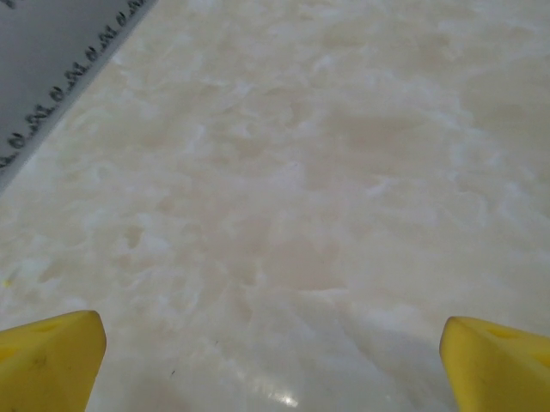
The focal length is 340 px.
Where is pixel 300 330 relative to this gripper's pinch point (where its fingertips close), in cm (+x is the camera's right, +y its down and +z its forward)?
(1.3, 2.0, 5.8)

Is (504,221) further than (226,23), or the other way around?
(226,23)

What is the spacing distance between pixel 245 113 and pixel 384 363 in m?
0.165

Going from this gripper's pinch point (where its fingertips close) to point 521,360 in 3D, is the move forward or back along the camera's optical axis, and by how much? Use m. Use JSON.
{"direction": "back", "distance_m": 0.027}

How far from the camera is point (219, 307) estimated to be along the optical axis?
0.163 meters

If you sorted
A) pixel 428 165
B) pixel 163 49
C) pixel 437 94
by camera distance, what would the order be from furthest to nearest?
pixel 163 49, pixel 437 94, pixel 428 165

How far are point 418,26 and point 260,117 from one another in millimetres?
134

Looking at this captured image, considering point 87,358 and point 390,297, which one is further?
point 390,297

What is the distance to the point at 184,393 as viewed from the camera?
0.482 feet

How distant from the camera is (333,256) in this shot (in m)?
0.166

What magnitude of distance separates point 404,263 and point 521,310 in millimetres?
49

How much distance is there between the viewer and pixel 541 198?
0.163m

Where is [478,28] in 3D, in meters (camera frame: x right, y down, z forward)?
(0.142, -0.123, 0.227)

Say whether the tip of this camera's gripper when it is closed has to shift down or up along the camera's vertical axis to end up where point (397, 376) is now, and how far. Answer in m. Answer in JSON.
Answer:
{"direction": "down", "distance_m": 0.034}

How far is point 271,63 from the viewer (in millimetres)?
244

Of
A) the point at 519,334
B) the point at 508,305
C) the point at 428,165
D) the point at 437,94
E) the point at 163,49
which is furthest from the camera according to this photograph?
the point at 163,49

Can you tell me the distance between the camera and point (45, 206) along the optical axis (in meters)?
0.212

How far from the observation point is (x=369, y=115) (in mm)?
206

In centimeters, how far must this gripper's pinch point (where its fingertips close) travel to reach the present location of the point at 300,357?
6.2

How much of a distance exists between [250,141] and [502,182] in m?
0.139

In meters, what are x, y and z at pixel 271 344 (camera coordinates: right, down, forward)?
(0.001, 0.061, 0.151)

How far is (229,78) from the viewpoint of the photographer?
9.57 inches

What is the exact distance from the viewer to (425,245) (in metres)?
0.161

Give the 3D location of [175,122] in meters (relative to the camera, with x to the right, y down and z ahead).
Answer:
(-0.064, -0.059, 0.229)

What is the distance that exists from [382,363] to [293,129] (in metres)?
0.138

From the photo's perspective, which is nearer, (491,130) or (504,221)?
(504,221)

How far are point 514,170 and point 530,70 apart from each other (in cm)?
7.7
